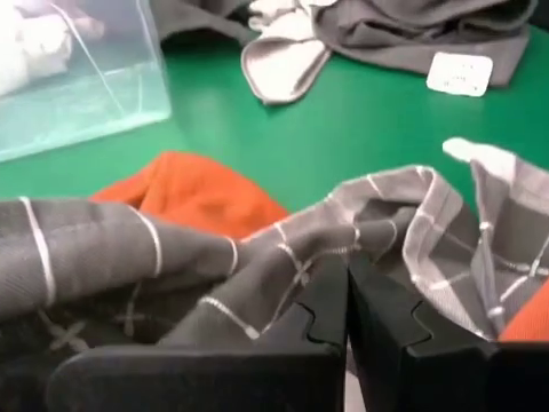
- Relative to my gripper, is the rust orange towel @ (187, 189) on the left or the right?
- left
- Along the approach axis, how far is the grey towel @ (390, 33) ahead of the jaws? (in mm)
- 321 millimetres
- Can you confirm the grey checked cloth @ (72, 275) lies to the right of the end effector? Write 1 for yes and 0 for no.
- 0
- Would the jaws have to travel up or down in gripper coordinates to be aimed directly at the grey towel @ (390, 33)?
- up
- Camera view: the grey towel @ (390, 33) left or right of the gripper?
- right
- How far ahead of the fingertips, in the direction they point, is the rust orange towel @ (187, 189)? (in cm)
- 12.8 centimetres
